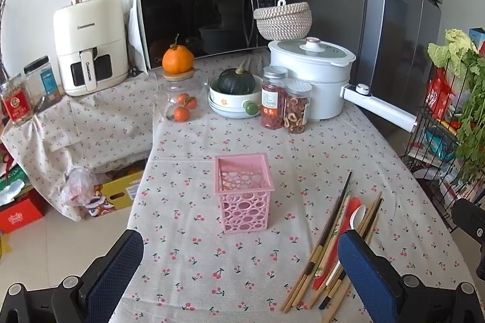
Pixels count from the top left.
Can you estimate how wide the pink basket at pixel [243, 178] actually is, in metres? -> 0.070
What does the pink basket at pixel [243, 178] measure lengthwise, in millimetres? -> 121
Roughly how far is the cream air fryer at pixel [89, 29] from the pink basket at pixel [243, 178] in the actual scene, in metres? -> 0.602
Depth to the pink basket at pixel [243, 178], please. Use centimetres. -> 37.7
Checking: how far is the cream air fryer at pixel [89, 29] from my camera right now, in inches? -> 18.6
